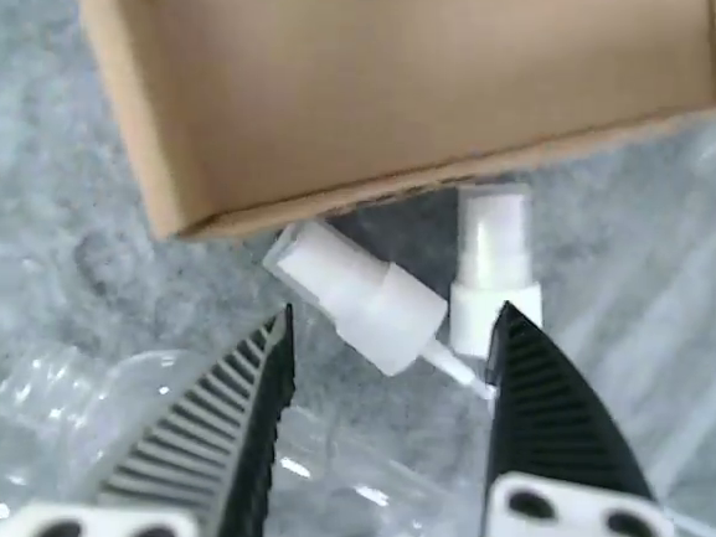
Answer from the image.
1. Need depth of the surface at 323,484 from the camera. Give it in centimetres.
15.9 cm.
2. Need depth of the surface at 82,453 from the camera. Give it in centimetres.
14.3 cm.
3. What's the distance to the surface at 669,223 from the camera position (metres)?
0.164 m.
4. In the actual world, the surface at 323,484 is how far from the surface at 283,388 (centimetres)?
5.2 cm.
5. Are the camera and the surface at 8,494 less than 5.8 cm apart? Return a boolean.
False
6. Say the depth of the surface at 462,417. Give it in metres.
0.162 m.
